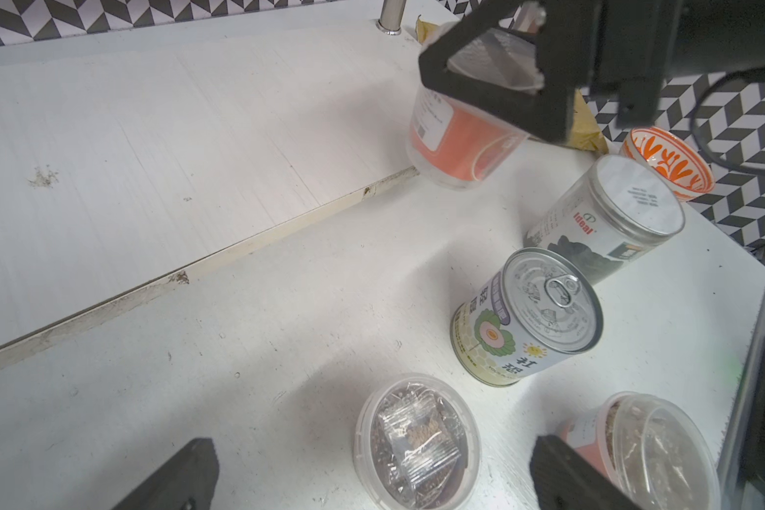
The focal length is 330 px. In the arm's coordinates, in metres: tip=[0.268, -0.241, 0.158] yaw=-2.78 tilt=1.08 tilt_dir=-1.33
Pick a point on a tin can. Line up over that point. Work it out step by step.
Tin can: at (528, 319)
Going straight down, the gripper lands at: (309, 474)
Error right in the image ≈ 0.125 m
Error up in the image ≈ 0.077 m
Image right, in the arm's axes = (cos(yaw), sin(yaw)) = (cos(-2.78), sin(-2.78)) = (-0.935, -0.354)
Image up, in the arm's axes = (-sin(yaw), cos(yaw)) = (0.354, -0.935)
Move = error right · image right + error up · image up = 0.125 · (-0.935, -0.354) + 0.077 · (0.354, -0.935) = (-0.090, -0.116) m
New position = tip + move = (0.268, -0.241) + (-0.090, -0.116) = (0.178, -0.357) m
Length of the move = √((-0.090)² + (-0.116)²) = 0.147 m
Lined up already (within 0.02 m)? 0.147 ≥ 0.02, so no
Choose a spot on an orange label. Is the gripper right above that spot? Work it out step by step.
Orange label: at (460, 135)
Going straight down, the gripper lands at: (309, 474)
Error right in the image ≈ 0.068 m
Error up in the image ≈ 0.161 m
Image right, in the arm's axes = (cos(yaw), sin(yaw)) = (cos(-2.78), sin(-2.78)) = (-0.935, -0.354)
Image up, in the arm's axes = (-sin(yaw), cos(yaw)) = (0.354, -0.935)
Move = error right · image right + error up · image up = 0.068 · (-0.935, -0.354) + 0.161 · (0.354, -0.935) = (-0.007, -0.175) m
New position = tip + move = (0.268, -0.241) + (-0.007, -0.175) = (0.261, -0.416) m
Length of the move = √((-0.007)² + (-0.175)²) = 0.175 m
Lined up (within 0.02 m)? 0.175 ≥ 0.02, so no
